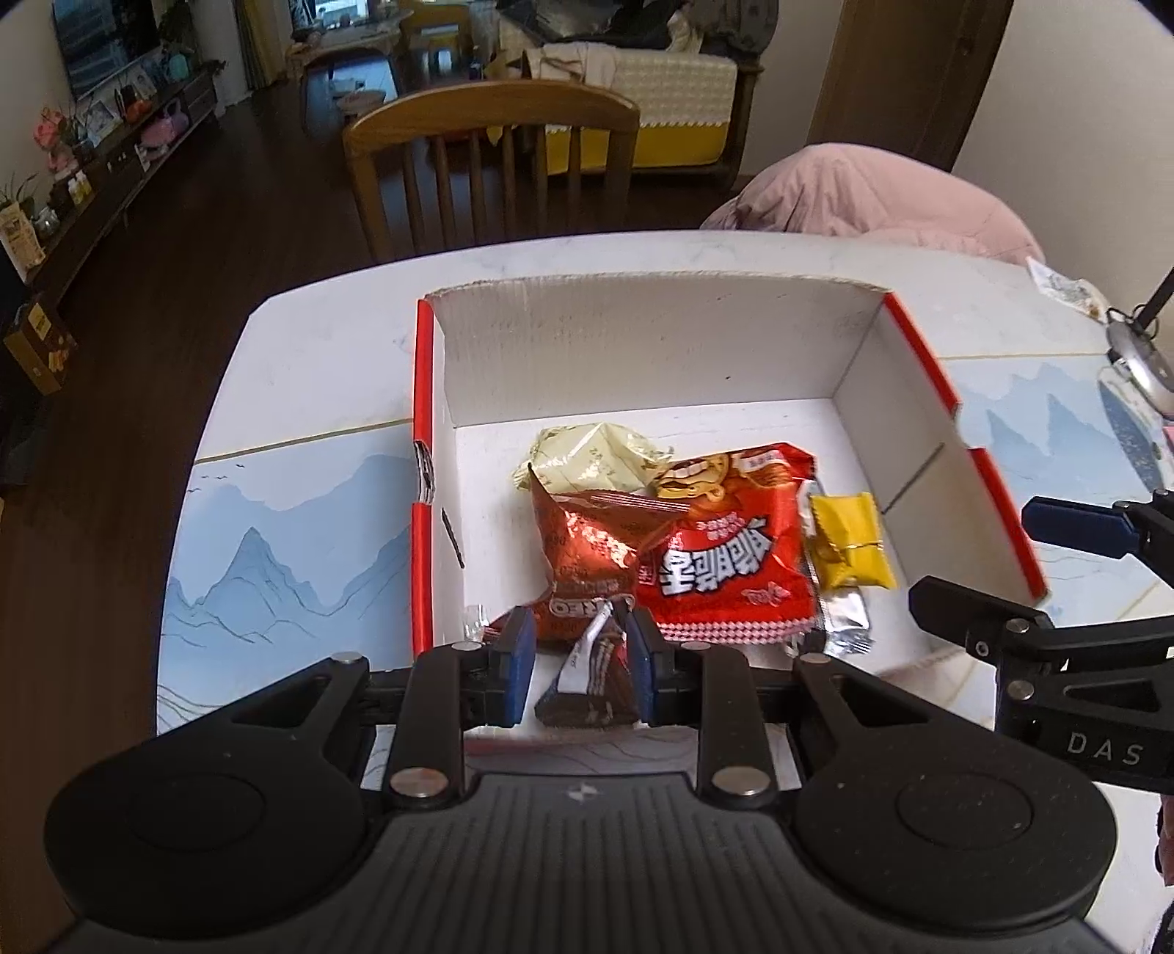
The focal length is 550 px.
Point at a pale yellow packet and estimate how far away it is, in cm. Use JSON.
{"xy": [588, 456], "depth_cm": 28.1}
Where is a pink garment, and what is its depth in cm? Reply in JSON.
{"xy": [874, 199], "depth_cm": 62.7}
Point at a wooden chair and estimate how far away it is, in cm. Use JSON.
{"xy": [489, 110], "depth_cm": 67.3}
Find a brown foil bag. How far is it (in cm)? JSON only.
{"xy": [588, 544], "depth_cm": 24.4}
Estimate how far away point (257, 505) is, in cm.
31.1
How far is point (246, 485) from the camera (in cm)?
31.7
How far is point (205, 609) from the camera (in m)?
0.272
